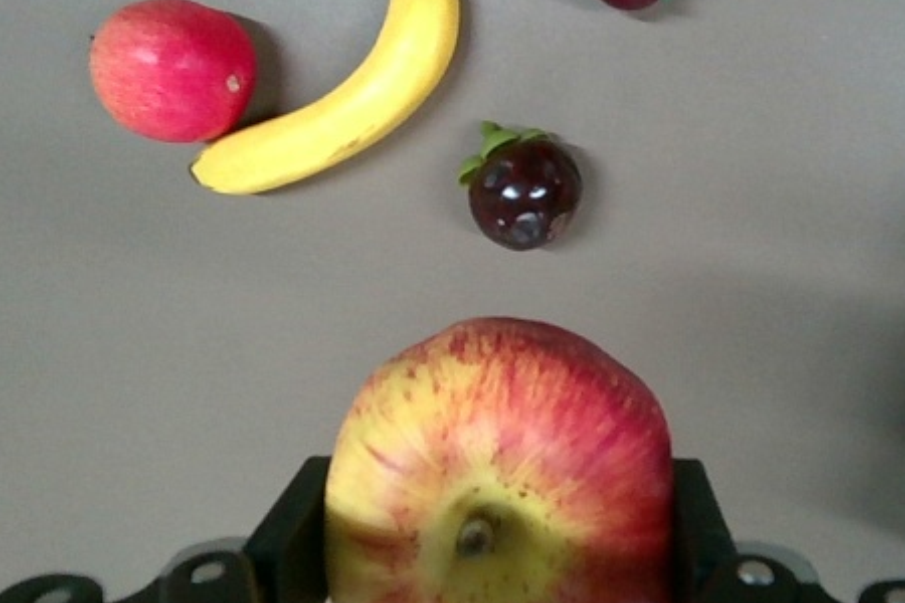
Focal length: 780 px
> teleop here, will the small dark fruit fit between the pads at 4 cm open?
A. No B. Yes
A
> Estimate, in the real 3D scene, the distance from the small dark fruit @ (525, 179) to the banana @ (274, 153).
A. 14.0 cm B. 9.0 cm C. 21.8 cm
A
